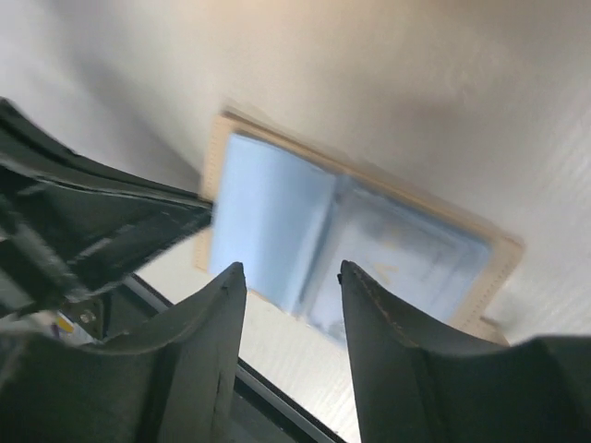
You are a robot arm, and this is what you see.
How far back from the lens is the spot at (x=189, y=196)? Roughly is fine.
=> Around 21 centimetres.
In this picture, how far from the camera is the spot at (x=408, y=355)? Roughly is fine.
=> Around 6 centimetres.
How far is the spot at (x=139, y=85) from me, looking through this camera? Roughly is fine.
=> Around 22 centimetres.
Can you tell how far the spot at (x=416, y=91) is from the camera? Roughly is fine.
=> Around 14 centimetres.
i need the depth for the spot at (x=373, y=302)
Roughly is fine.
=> Around 10 centimetres.
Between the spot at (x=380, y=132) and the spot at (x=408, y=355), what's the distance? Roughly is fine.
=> Around 11 centimetres.
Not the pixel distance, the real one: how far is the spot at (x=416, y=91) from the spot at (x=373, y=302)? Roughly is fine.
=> Around 9 centimetres.
